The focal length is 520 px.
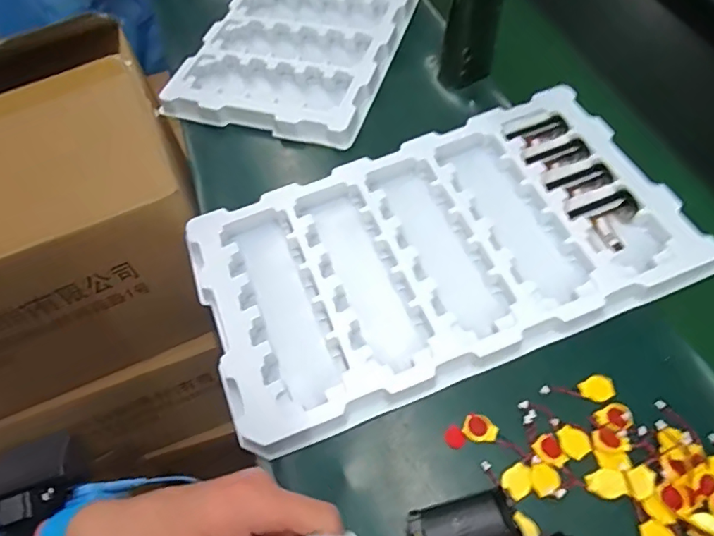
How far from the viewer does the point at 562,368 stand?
1.392 ft

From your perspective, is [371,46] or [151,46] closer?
[371,46]

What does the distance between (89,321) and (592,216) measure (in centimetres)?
54.2

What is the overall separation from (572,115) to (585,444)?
1.081 ft

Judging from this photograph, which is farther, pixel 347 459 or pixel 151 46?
pixel 151 46

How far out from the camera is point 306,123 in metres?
0.575

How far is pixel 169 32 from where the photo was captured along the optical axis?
0.997 metres

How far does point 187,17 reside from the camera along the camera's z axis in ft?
3.256

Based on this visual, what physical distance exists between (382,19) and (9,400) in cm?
65.9

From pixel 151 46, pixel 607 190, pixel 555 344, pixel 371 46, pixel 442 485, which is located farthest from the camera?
pixel 151 46

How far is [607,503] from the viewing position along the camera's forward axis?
0.370 metres

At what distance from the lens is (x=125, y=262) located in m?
0.533

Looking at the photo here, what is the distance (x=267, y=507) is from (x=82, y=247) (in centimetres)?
32.7

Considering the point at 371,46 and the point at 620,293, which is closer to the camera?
the point at 620,293

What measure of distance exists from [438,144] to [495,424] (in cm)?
28.4

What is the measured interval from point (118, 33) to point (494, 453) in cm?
63.6

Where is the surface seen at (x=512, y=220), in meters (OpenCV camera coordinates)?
(0.145, -0.044, 0.487)

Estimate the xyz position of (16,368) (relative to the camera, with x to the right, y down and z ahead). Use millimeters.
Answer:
(-390, 115, 590)

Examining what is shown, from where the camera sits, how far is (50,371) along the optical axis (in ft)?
2.030

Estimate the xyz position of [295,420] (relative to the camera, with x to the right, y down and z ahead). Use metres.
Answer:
(-0.048, 0.118, 0.402)

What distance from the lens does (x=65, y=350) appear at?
604 millimetres

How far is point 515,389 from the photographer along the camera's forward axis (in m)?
0.417

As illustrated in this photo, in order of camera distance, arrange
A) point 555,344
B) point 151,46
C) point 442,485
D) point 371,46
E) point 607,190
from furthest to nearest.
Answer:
point 151,46 > point 371,46 > point 607,190 > point 555,344 > point 442,485
